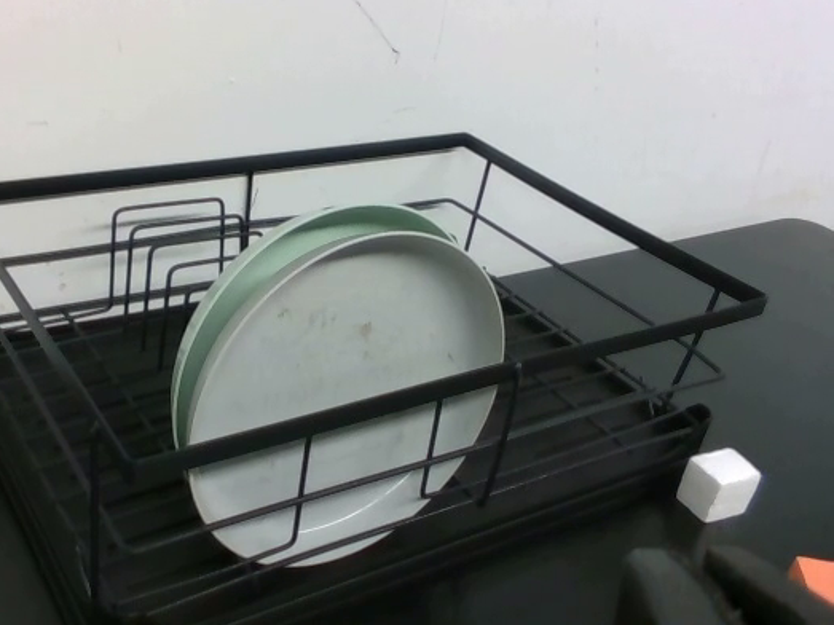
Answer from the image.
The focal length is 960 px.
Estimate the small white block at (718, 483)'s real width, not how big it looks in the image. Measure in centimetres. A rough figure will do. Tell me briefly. 4 centimetres, roughly.
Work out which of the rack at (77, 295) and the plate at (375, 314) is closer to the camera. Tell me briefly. The plate is in front.
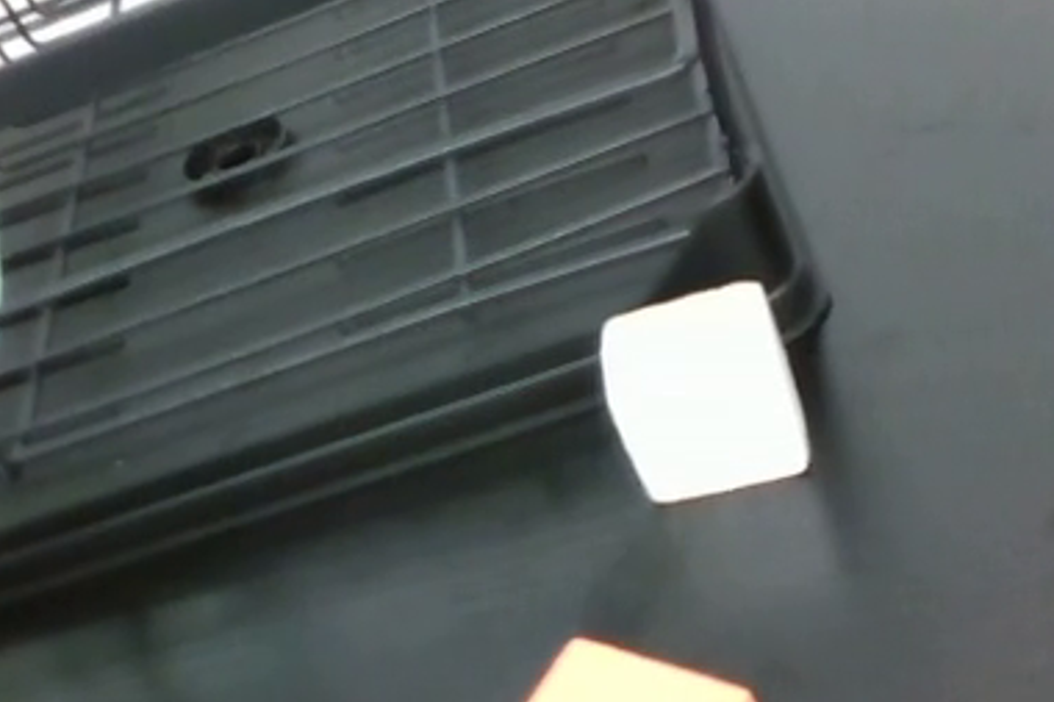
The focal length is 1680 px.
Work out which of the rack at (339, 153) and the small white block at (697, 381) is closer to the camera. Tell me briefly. The small white block is in front.
